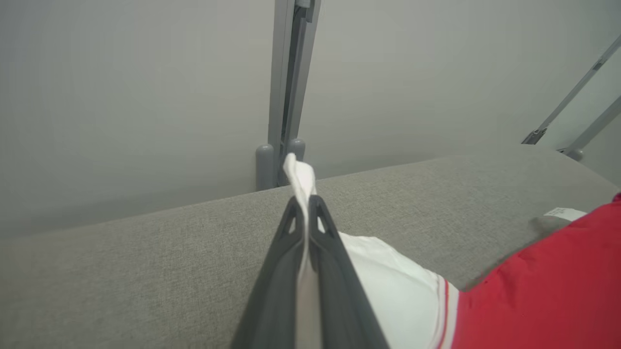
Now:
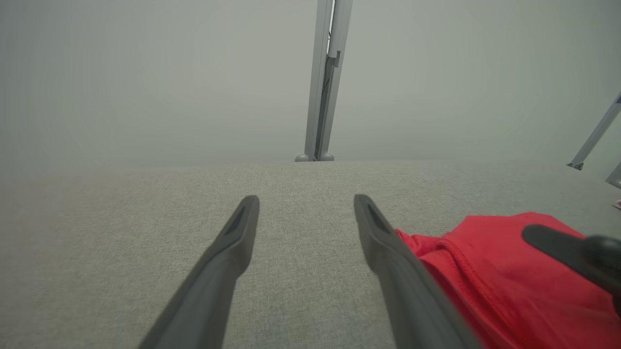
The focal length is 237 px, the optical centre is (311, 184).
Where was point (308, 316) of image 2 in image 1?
out of view
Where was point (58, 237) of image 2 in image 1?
out of view
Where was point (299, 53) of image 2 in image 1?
out of view
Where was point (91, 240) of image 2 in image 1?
out of view
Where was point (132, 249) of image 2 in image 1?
out of view
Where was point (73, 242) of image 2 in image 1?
out of view
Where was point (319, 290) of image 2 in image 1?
out of view
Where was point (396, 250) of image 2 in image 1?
on the gripper
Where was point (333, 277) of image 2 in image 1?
out of view
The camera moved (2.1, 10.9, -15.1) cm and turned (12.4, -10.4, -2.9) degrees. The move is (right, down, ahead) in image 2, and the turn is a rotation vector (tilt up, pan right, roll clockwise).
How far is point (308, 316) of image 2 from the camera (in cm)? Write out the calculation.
Match in image 1: out of view, so can't triangulate
Estimated depth ≈ 16.5 cm
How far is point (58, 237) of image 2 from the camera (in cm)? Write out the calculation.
Match in image 1: out of view, so can't triangulate
Estimated depth ≈ 20.3 cm
